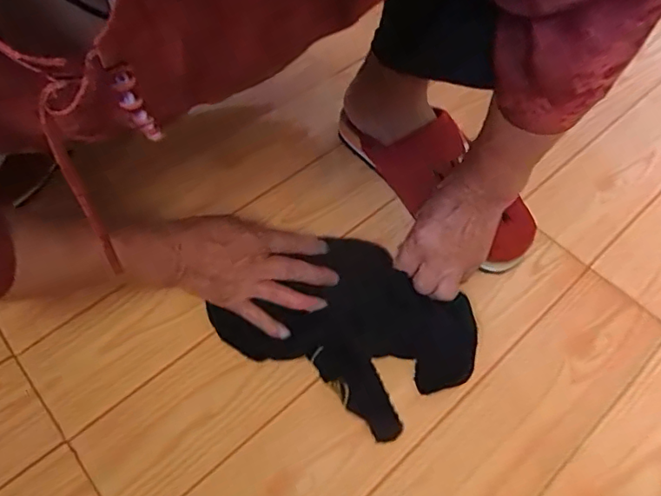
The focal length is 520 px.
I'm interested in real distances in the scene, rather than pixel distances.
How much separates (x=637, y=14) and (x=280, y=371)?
1.246 feet

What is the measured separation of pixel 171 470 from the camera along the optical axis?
0.439 meters

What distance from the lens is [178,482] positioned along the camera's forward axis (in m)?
0.433

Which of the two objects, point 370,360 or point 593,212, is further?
point 593,212

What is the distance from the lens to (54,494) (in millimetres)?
422

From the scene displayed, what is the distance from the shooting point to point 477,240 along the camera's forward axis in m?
0.487

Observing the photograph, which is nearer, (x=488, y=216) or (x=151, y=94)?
(x=151, y=94)

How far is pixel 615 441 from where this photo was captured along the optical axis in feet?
1.528

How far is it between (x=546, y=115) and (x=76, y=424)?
1.523 feet

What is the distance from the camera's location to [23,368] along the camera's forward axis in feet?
1.569

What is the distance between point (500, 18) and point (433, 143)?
0.587 feet

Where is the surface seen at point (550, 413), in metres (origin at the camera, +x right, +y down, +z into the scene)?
(0.201, 0.151, 0.478)

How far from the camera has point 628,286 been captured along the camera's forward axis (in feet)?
1.847

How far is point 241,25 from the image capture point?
28.8 centimetres

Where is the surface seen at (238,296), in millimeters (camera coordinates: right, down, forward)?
(-86, 45, 483)

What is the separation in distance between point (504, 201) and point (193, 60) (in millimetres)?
299

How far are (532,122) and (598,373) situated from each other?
0.260 meters

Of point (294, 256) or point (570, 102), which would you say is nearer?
point (570, 102)

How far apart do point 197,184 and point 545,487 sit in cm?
45.2

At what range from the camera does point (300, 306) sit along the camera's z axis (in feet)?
1.598

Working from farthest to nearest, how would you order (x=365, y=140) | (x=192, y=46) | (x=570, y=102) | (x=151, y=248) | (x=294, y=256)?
(x=365, y=140)
(x=294, y=256)
(x=151, y=248)
(x=570, y=102)
(x=192, y=46)

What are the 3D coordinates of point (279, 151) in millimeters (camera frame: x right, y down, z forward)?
(-63, -118, 635)

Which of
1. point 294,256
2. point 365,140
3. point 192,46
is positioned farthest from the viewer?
point 365,140
